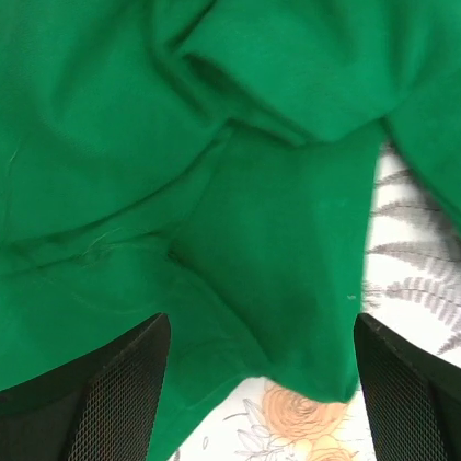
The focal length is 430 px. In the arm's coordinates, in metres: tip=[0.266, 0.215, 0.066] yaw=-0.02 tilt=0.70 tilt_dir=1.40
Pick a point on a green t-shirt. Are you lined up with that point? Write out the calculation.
Green t-shirt: pixel (126, 161)
Where the gripper would land if lowered straight down: (253, 305)
Error right in the image ≈ -0.045 m
Error up in the image ≈ 0.055 m
Image right, in the arm's axes = (cos(yaw), sin(yaw)) = (cos(-0.02), sin(-0.02)) = (1.000, -0.020)
Image up, in the arm's axes = (-sin(yaw), cos(yaw)) = (0.020, 1.000)
Move = error right * image right + error up * image up = -0.045 * (1.000, -0.020) + 0.055 * (0.020, 1.000) = (-0.044, 0.056) m
Target = tip + move = (0.266, 0.215) + (-0.044, 0.056) = (0.222, 0.271) m
Distance to move = sqrt((-0.044)^2 + 0.056^2) = 0.071 m
Lined up (within 0.02 m)? 0.071 >= 0.02, so no
